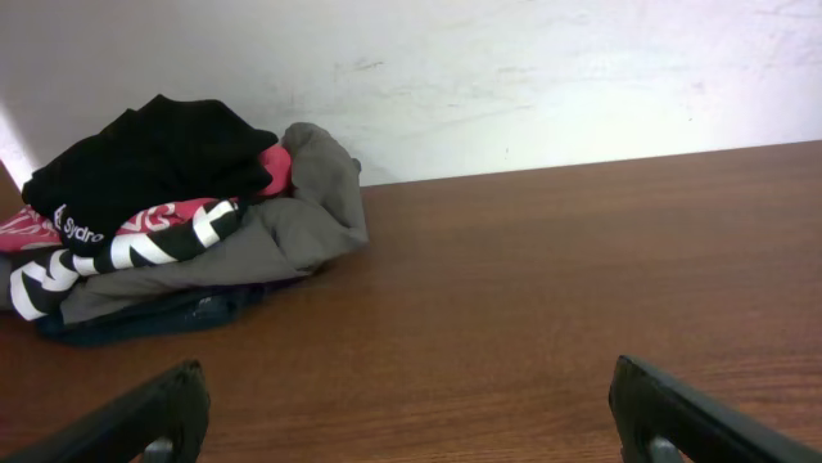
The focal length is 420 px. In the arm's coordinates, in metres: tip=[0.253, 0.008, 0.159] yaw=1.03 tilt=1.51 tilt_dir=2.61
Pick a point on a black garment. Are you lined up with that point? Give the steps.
Black garment: pixel (156, 160)
Where the gripper would land if lowered vertically: below the image
Error right in the image ≈ -0.248 m
Error up in the image ≈ 0.305 m
Image right, in the arm's axes = (cos(yaw), sin(yaw)) = (cos(1.03), sin(1.03)) = (0.515, 0.857)
Image up, in the arm's axes = (-sin(yaw), cos(yaw)) = (-0.857, 0.515)
Move = error right × image right + error up × image up = -0.248 × (0.515, 0.857) + 0.305 × (-0.857, 0.515) = (-0.389, -0.055) m
Target = tip + move = (0.253, 0.008) + (-0.389, -0.055) = (-0.136, -0.047) m
Distance to move = √((-0.389)² + (-0.055)²) = 0.393 m
Lined up (within 0.02 m)? 0.393 ≥ 0.02, so no
